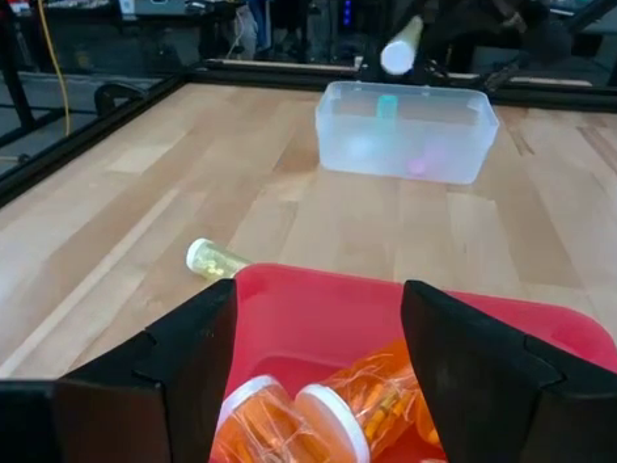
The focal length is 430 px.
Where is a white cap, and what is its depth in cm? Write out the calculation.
Location: (322, 408)
Edges: (323, 437), (350, 410)
Size in pixels = √((350 - 323)² + (437 - 410)²) = 38 px
True size ≈ 1.6 cm
Depth = focal length · true size / size in pixels = 430 · 1.6 / 38 = 18.1 cm
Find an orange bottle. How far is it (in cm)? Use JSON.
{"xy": [265, 434], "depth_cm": 18.1}
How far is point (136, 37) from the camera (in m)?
2.87
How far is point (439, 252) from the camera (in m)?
0.36
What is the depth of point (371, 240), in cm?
37.0
